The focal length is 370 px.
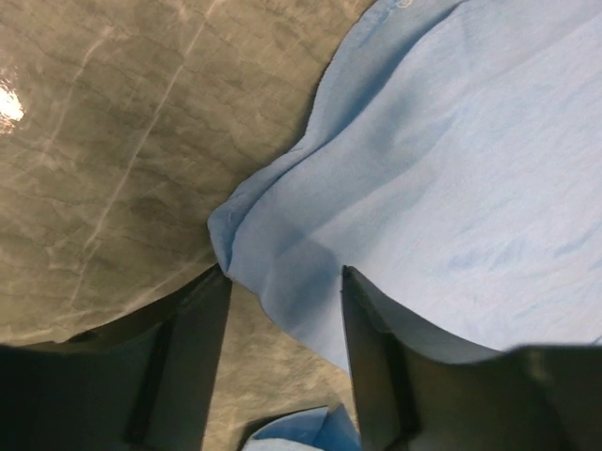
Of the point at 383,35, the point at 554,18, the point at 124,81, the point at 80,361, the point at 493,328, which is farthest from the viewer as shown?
the point at 493,328

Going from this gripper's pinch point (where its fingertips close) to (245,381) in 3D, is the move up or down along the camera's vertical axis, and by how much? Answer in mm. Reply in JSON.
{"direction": "down", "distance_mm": 67}

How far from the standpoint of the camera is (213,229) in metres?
0.14

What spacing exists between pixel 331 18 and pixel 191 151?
67mm

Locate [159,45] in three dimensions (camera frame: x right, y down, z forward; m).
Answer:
(-0.042, -0.055, 0.109)

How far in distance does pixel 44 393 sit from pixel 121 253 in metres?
0.10

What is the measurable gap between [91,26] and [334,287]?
14.4 centimetres

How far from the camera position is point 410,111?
0.15 metres

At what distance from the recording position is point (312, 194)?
0.15m

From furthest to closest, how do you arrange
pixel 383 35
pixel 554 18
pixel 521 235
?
pixel 521 235, pixel 554 18, pixel 383 35

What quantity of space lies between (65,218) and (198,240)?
0.152ft

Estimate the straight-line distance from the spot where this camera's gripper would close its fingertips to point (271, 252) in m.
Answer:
0.01

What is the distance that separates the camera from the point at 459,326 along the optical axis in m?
0.27

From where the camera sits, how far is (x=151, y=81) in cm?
11.3

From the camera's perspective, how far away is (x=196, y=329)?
0.10 metres

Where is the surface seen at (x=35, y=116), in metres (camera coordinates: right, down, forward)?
(-0.076, -0.032, 0.104)

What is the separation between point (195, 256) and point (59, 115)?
6.8cm

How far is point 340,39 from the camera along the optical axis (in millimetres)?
132

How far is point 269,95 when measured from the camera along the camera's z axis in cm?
13.1

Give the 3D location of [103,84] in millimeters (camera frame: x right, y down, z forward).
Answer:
(-58, -42, 107)

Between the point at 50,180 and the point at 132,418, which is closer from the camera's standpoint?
the point at 132,418

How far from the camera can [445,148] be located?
17.7 centimetres

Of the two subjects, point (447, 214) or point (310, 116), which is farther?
point (447, 214)

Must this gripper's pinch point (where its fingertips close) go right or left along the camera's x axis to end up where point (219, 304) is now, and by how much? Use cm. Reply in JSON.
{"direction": "left", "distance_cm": 2.1}

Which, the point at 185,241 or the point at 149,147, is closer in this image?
the point at 149,147

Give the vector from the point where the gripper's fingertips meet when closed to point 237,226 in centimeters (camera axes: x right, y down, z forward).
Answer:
(-1.9, -1.8, -0.1)

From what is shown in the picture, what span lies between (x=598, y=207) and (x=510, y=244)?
3.95 inches
